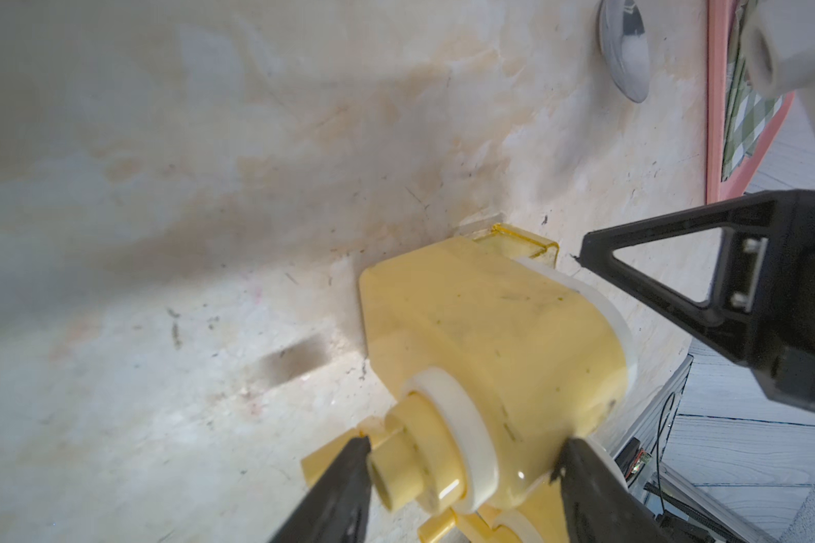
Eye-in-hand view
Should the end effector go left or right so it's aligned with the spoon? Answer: right
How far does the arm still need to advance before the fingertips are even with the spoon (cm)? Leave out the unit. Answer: 14.0
